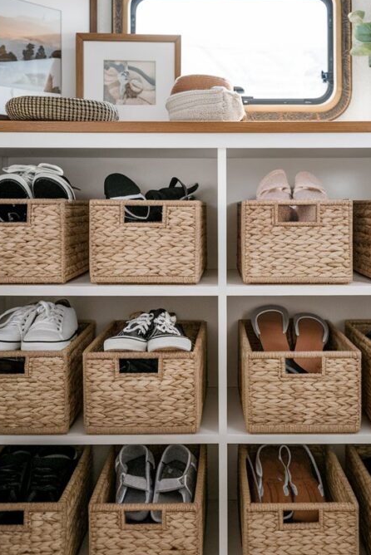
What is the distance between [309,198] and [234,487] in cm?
114

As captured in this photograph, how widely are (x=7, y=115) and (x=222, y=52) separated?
84 cm

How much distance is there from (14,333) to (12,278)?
0.57 feet

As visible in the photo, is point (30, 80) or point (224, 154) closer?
point (224, 154)

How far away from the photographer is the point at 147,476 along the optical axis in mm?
1756

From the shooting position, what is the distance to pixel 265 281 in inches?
63.8

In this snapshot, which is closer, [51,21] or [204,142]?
[204,142]

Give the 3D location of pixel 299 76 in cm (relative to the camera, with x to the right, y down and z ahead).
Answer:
(44, -78, 209)

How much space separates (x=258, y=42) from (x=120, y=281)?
3.70ft

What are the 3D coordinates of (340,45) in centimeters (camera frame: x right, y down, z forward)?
(59, -88, 204)

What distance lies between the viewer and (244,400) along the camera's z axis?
1.70 m

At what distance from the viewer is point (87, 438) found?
1658 millimetres

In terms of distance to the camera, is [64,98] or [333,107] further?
[333,107]

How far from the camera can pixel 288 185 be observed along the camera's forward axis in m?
1.70

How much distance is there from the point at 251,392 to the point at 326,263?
17.4 inches

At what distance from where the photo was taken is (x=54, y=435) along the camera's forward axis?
167cm

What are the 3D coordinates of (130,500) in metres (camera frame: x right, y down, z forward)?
(-0.17, 0.68, 1.71)

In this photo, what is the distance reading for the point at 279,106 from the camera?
6.79 ft

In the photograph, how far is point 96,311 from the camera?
2136mm

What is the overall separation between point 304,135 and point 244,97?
590 mm

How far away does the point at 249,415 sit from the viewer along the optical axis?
163 centimetres
